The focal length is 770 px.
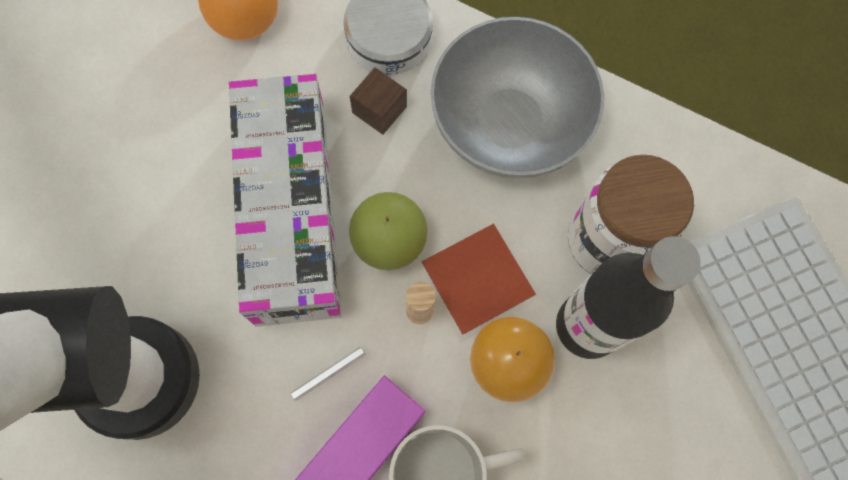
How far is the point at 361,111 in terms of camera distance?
71.5cm

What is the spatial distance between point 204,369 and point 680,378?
415 mm

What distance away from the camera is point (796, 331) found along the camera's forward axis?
2.195 ft

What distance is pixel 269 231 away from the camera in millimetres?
630

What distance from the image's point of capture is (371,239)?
0.64 metres

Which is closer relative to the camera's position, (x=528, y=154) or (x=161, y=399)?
(x=161, y=399)

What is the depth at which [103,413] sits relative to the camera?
62.2 cm

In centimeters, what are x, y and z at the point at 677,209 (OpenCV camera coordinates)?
(19.5, -2.3, 59.1)

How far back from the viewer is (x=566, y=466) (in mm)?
651

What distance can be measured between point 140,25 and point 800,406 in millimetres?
703

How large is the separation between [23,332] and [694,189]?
569 millimetres

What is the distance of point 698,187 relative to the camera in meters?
0.72

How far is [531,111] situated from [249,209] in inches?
11.21

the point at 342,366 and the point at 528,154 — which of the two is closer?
the point at 342,366

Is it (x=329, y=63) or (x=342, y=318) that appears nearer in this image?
(x=342, y=318)

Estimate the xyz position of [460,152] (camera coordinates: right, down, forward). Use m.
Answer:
(0.032, -0.076, 0.668)

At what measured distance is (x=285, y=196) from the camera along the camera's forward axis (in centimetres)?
63.9
